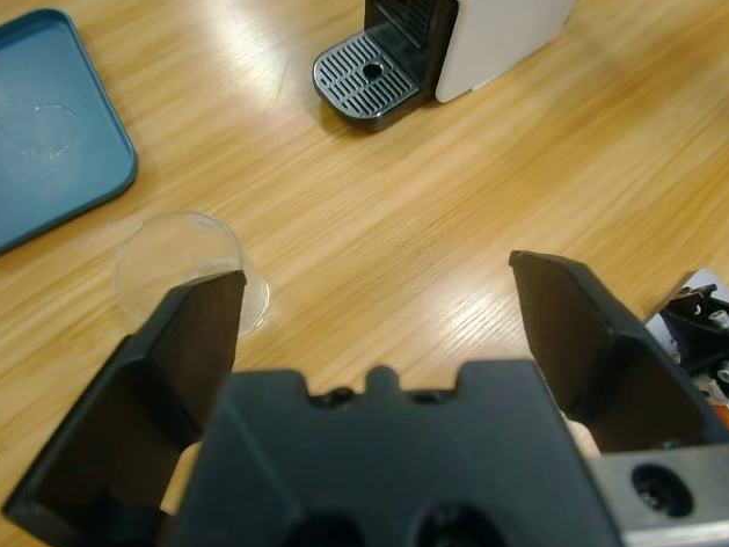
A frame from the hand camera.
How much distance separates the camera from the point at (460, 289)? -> roughly 294 millimetres
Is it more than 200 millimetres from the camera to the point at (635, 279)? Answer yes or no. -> yes
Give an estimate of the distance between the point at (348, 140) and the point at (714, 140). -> roughly 393 millimetres
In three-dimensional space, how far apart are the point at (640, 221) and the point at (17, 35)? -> roughly 638 millimetres
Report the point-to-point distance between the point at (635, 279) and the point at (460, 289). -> roughly 163 millimetres
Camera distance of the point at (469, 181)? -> roughly 327 millimetres
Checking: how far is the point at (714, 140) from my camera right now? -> roughly 359 millimetres
